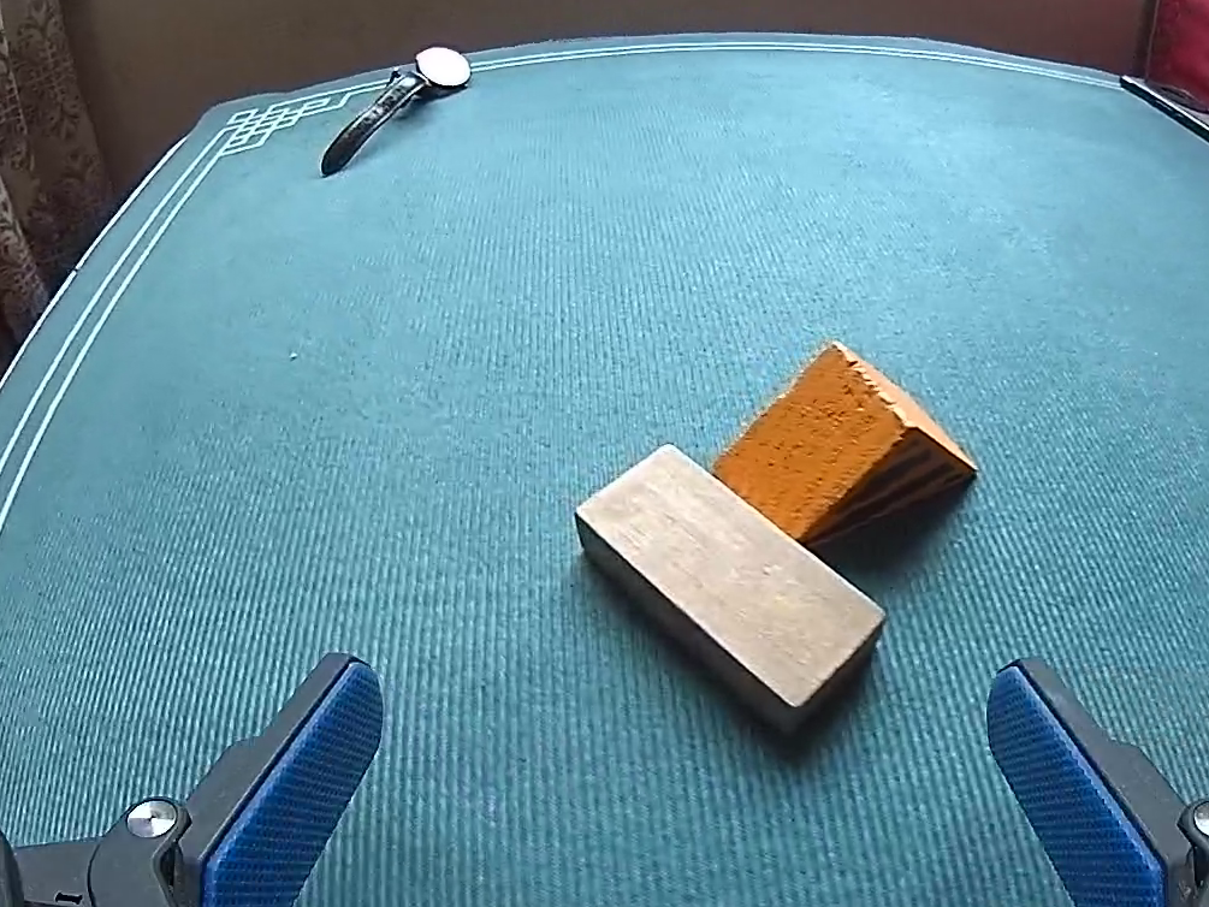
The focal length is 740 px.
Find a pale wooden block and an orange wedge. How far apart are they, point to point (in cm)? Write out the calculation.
Pale wooden block: pixel (730, 587), depth ~ 13.3 cm
Orange wedge: pixel (842, 443), depth ~ 14.8 cm
Offset in the image plane ~ 3.5 cm
Depth offset = 14.8 - 13.3 = 1.5 cm
Straight-line distance = sqrt(offset in the image plane**2 + depth offset**2) = sqrt(3.5**2 + 1.5**2) = 3.8 cm
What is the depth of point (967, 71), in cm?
39.8
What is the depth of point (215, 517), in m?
0.16
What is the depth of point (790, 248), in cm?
23.6
